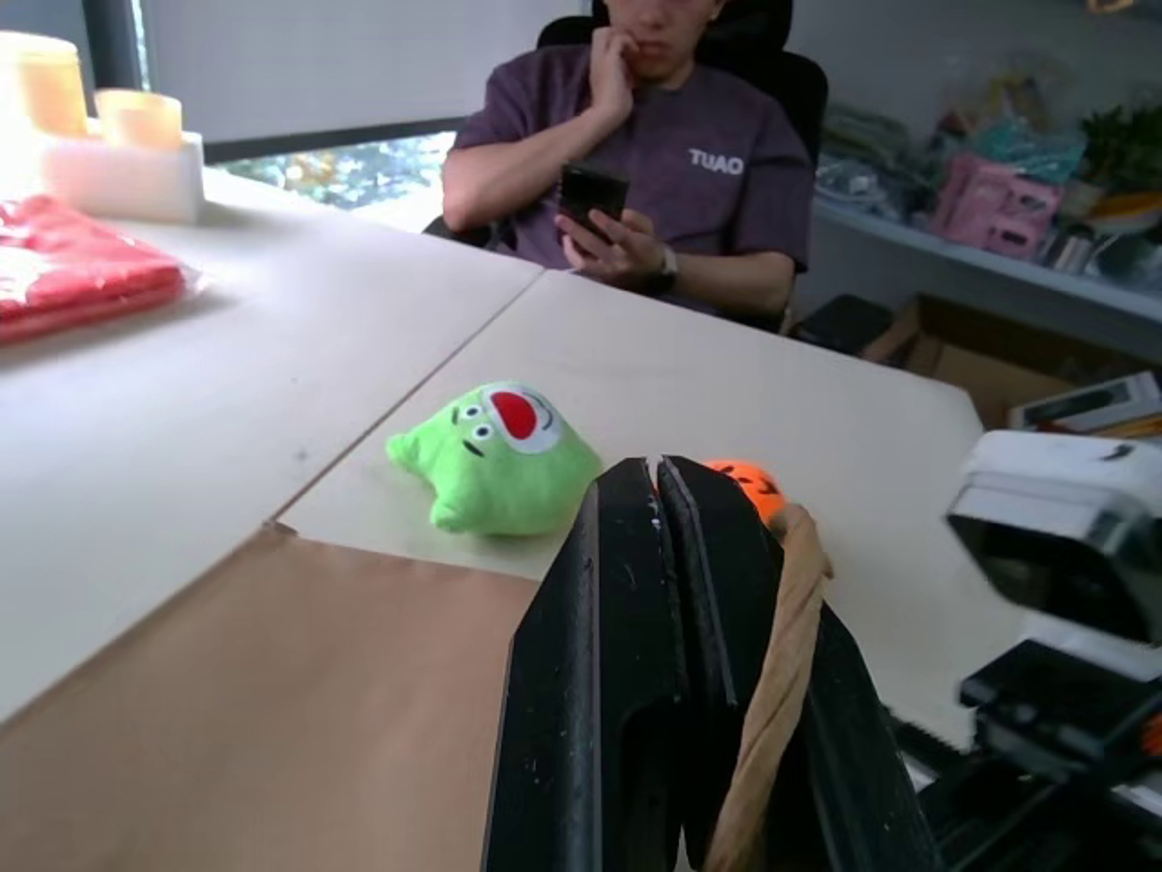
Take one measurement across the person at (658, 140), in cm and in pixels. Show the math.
Real span ≈ 51.1 cm
Endpoints: (485, 91), (812, 185)
Span in the image = √((812 − 485)² + (185 − 91)²) = 340 px
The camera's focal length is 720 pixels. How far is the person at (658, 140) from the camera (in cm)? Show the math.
Depth = focal length × real span ÷ span in the image = 720 × 51.1 ÷ 340 = 108.2 cm
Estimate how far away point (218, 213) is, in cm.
64.6
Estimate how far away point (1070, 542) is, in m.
0.149
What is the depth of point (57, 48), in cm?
53.1
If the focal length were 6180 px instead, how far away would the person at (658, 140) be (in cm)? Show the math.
Depth = focal length × real span ÷ span in the image = 6180 × 51.1 ÷ 340 = 928.8 cm
